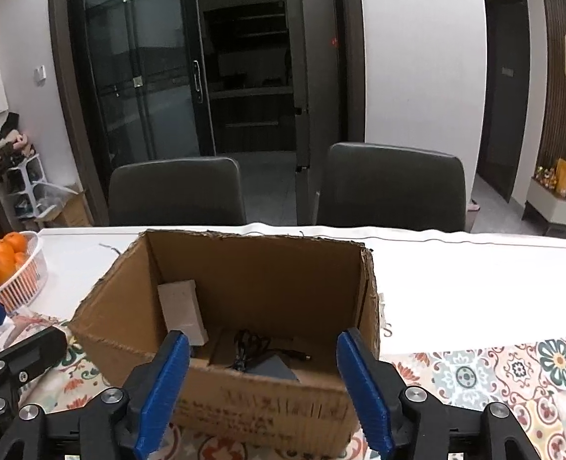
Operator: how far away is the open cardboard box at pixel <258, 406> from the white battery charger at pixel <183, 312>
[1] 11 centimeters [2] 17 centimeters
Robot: 2
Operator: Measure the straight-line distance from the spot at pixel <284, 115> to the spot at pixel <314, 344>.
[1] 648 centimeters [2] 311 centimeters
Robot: 2
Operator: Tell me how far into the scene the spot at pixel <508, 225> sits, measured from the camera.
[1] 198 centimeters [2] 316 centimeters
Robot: 1
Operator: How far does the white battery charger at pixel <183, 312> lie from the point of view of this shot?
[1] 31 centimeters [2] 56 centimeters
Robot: 1
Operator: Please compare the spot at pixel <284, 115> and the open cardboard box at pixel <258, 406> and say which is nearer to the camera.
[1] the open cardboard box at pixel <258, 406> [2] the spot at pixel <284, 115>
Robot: 1
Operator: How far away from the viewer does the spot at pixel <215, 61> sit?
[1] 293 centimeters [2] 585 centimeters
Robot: 1
